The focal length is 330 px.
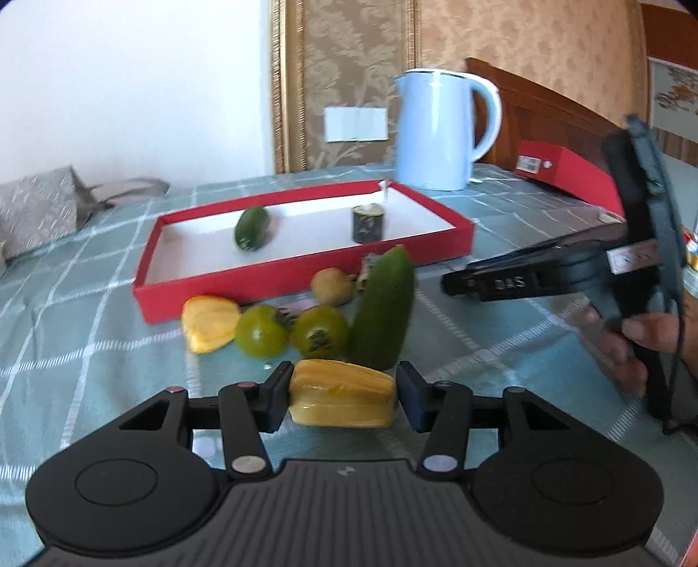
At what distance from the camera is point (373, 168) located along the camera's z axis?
2.274ft

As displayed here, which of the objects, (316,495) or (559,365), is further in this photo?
(559,365)

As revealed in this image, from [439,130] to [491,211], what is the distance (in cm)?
18.6

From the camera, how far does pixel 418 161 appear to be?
0.559 meters

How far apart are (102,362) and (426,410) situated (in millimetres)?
218

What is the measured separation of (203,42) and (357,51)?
388 mm

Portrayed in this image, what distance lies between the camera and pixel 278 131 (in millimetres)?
677

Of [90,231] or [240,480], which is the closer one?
[240,480]

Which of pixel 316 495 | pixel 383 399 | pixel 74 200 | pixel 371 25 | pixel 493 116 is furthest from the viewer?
pixel 371 25

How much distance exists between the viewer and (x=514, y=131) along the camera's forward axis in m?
0.909

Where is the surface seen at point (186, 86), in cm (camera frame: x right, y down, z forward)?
(-38.5, -49.6, 60.9)

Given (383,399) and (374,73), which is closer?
(383,399)

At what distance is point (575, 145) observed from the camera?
109.4 centimetres

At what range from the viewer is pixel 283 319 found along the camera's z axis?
0.632ft

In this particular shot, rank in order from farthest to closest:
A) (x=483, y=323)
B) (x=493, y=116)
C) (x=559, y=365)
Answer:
(x=493, y=116)
(x=483, y=323)
(x=559, y=365)

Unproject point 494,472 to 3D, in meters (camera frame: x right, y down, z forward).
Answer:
(0.031, 0.037, 0.054)

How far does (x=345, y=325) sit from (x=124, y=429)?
0.464 ft

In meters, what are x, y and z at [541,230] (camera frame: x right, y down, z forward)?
(0.286, -0.088, 0.411)

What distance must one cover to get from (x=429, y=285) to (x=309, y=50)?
0.673 m

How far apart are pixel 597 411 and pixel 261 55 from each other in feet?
2.964

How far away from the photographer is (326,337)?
18.3 centimetres

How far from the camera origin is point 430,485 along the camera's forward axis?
0.054 meters

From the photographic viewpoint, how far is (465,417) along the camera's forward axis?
7.8 centimetres
